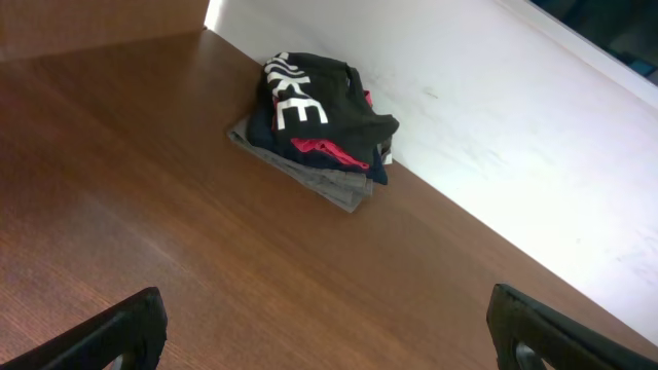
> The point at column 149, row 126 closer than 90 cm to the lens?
Yes.
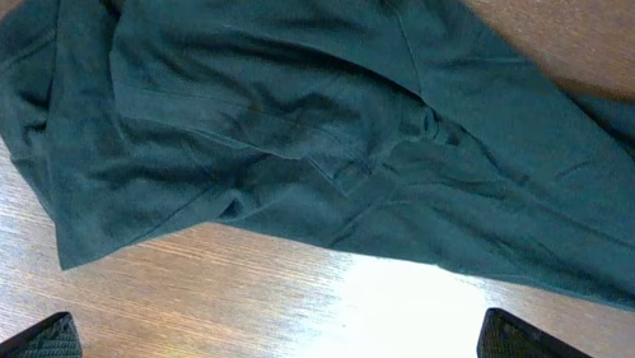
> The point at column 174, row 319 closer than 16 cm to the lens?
No.
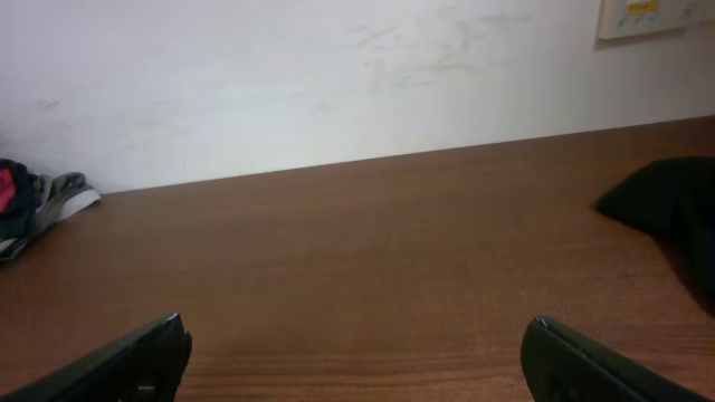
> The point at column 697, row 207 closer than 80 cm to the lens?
Yes.
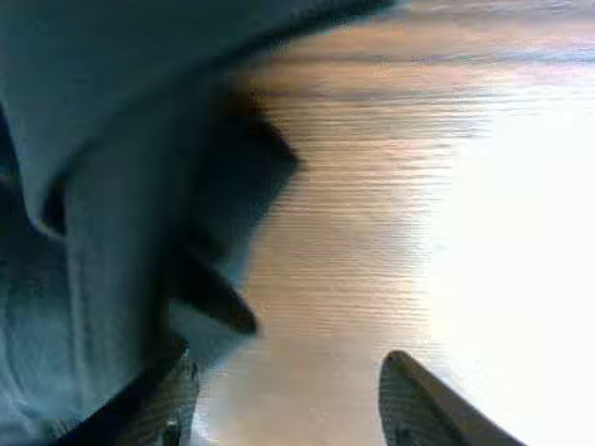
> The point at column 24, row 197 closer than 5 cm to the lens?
No.
